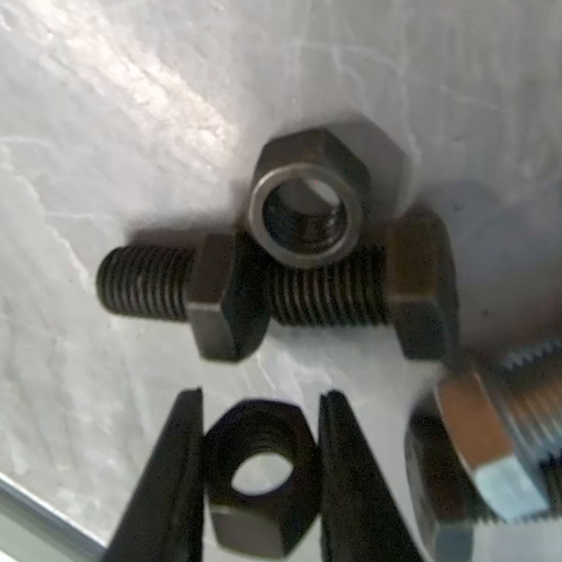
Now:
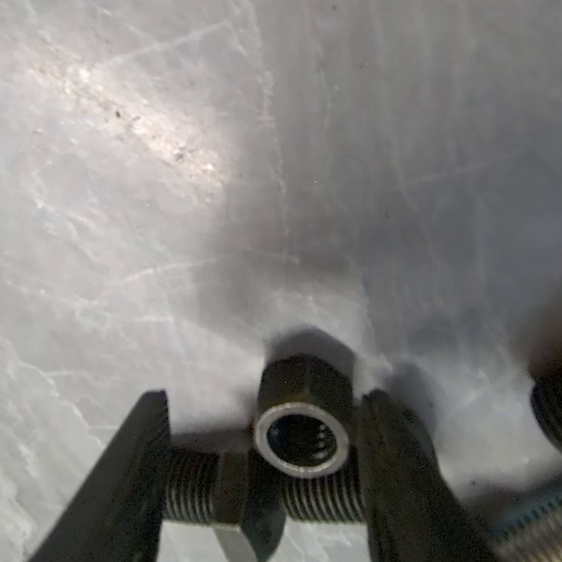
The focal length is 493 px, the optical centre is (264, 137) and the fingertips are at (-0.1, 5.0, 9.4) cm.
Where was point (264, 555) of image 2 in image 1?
[244, 346]
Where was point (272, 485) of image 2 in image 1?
[263, 270]
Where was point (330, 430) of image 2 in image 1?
[341, 205]
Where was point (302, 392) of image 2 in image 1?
[312, 153]
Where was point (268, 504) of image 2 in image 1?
[257, 285]
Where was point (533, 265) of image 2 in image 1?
out of view
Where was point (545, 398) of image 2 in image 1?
out of view
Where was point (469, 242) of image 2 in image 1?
out of view
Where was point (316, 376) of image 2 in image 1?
[330, 150]
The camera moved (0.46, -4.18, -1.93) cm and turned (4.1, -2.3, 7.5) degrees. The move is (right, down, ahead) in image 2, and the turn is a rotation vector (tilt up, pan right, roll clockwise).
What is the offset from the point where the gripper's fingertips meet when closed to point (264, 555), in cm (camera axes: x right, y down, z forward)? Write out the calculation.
Same point in image 1: (244, 346)
Lens distortion: small, but non-square pixels can throw off triangulation
Depth by eye ≈ 10.6 cm
Right of the camera ≈ 0.0 cm
Down from the camera ≈ 8.5 cm
Offset = (right, down, depth) - fingertips = (0.0, 8.5, 10.6) - (-0.1, 5.0, 9.4) = (0.1, 3.5, 1.2) cm
Between the fingers? no
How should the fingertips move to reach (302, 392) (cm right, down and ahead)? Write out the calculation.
Same point in image 1: (312, 153)
Lens distortion: small
Corrected for the turn = (312, 153) rotated by (-4.1, 2.3, -7.5) degrees = (336, 181)
Parallax in y = 181 - 392 = -211 px
Pixels from centre = 181 - 137 = 44 px
Depth = (focal length × move down - pixels from centre × move ahead) / parallax = (493 × (-4.18) - 44 × (-1.93)) / (-211) = (-2060.74 - (-84.92)) / (-211) = -1975.82 / (-211) = 9.4 cm
Right of the camera ≈ 0.7 cm
Down from the camera ≈ 4.6 cm
Offset = (right, down, depth) - fingertips = (0.7, 4.6, 9.4) - (-0.1, 5.0, 9.4) = (0.8, -0.4, 0.0) cm
Between the fingers? yes
